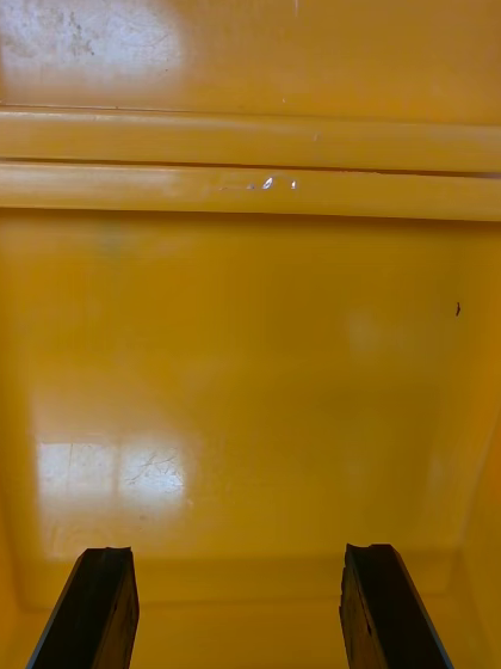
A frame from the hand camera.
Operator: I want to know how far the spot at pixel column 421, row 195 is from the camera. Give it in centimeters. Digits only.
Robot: 17.1
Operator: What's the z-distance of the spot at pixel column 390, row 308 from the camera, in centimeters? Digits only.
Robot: 25.3
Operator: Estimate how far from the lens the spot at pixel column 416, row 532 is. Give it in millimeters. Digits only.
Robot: 311
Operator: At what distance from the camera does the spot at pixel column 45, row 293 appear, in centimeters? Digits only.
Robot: 23.3
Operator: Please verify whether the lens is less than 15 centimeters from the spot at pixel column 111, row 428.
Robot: no
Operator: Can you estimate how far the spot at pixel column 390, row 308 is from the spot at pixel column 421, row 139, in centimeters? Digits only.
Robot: 10.5
